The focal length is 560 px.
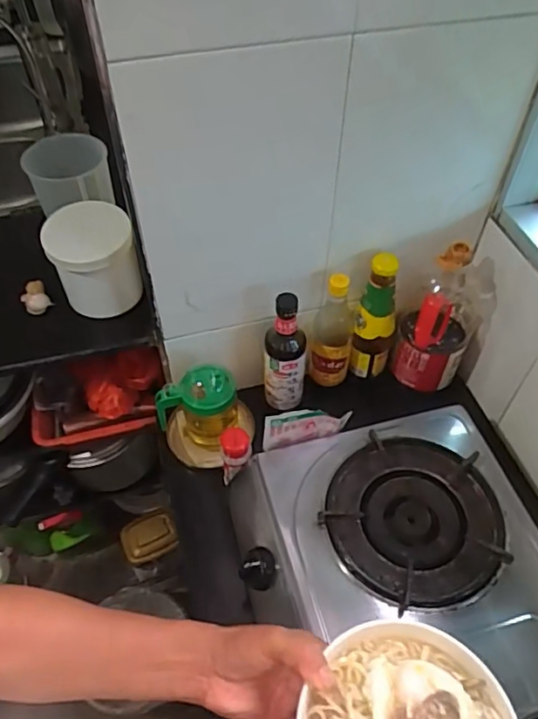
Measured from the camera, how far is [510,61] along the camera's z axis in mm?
676

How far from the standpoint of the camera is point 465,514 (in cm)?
75.3

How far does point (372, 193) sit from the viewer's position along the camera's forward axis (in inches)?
32.29

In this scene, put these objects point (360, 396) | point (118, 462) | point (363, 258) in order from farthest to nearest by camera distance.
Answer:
point (118, 462)
point (360, 396)
point (363, 258)

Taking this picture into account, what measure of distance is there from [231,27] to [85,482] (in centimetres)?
102.4

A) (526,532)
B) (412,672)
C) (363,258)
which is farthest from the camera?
(363,258)

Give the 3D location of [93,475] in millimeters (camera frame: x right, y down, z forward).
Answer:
(-399, 265, 1279)

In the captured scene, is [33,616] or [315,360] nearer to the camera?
[33,616]

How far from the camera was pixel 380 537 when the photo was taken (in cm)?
73.6

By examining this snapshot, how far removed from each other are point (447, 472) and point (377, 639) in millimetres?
393

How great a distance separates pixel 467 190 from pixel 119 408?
663 millimetres

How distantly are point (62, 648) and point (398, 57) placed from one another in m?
0.678

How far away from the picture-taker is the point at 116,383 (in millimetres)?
1012

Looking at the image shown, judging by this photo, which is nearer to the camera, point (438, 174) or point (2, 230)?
point (438, 174)

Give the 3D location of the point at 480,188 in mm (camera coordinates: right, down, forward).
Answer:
(303, -246, 814)

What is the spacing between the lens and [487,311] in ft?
3.011

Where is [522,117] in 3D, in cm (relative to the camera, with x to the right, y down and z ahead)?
(32.9, -31.3, 73.6)

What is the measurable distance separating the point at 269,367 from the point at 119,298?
256 millimetres

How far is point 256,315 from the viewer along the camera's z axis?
89.0 cm

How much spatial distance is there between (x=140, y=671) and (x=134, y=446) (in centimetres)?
81.9

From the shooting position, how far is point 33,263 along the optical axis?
5.399ft

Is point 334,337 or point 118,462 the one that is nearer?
point 334,337

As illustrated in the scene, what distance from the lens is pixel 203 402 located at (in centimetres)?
84.7
